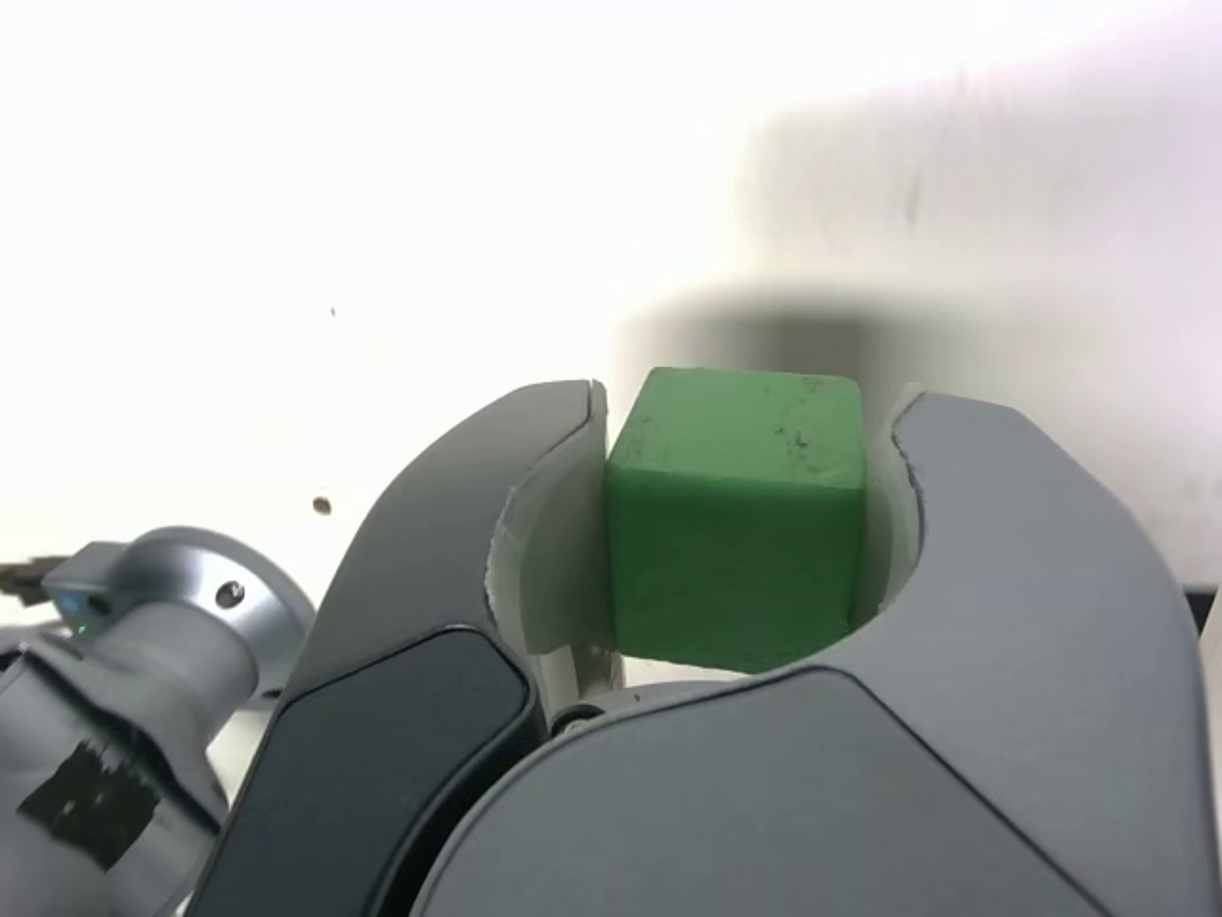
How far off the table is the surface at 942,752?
18.9cm
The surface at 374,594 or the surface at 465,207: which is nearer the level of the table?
the surface at 465,207
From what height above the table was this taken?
23.0cm
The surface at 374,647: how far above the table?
18.0cm
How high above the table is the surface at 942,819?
19.4cm
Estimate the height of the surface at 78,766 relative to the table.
9.8cm
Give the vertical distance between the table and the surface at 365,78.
0.0cm
